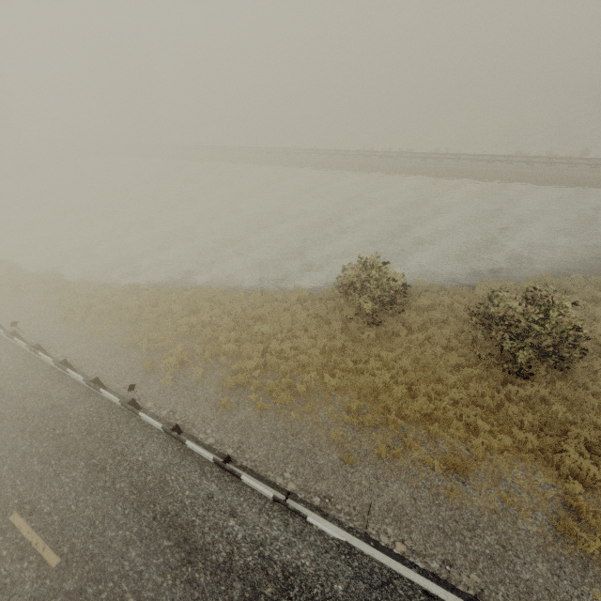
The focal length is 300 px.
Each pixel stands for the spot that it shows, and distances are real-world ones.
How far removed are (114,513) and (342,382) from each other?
7457 millimetres

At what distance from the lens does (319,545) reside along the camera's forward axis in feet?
23.4

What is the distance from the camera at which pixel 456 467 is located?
805 cm

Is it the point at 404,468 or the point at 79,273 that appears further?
the point at 79,273

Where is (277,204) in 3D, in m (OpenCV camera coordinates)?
(-2.03, -8.47, 26.45)

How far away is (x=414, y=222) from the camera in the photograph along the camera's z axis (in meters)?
21.1

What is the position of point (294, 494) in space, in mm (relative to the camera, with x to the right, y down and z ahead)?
(-165, 5248, 8133)

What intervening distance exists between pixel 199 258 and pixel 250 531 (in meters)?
16.0

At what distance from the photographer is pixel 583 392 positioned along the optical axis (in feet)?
30.2

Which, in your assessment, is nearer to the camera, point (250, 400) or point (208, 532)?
point (208, 532)

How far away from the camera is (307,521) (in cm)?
752

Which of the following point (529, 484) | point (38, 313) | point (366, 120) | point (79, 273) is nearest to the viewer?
point (529, 484)

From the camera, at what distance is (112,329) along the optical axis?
1434 centimetres

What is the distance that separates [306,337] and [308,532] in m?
6.58

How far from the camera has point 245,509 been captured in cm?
782

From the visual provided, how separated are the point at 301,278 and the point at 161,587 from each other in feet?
42.8

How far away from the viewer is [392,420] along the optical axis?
9.26 m

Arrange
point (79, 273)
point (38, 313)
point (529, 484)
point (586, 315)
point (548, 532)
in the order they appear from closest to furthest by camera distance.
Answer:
1. point (548, 532)
2. point (529, 484)
3. point (586, 315)
4. point (38, 313)
5. point (79, 273)

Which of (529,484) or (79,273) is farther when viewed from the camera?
(79,273)

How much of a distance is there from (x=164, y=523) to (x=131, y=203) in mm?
31087

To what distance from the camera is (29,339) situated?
46.8ft
